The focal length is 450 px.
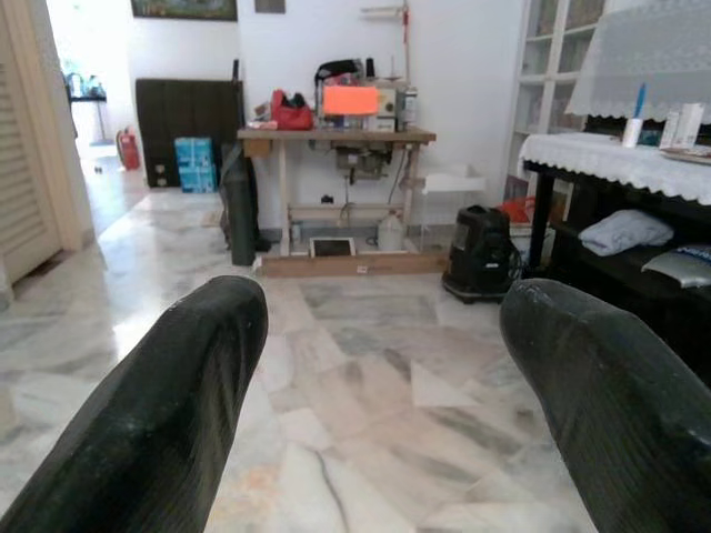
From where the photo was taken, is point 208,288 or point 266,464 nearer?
point 208,288

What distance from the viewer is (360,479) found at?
108.0 centimetres

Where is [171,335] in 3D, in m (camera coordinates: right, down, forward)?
(-0.028, 0.011, 0.069)

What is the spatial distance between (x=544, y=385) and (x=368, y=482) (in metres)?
1.10

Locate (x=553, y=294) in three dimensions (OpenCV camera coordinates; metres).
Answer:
(0.039, 0.006, 0.090)

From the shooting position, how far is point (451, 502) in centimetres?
102.6

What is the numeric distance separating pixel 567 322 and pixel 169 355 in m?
0.07

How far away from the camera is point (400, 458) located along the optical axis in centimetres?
114.1

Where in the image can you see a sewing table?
[333, 136]

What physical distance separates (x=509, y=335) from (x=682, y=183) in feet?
4.82

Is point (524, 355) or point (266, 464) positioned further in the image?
point (266, 464)

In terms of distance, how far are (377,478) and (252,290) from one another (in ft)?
3.65

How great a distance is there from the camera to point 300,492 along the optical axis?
41.27 inches

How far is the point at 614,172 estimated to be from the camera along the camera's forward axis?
1424 millimetres

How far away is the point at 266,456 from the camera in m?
1.14

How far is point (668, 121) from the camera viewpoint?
4.413 feet

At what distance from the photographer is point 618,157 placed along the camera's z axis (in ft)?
4.57
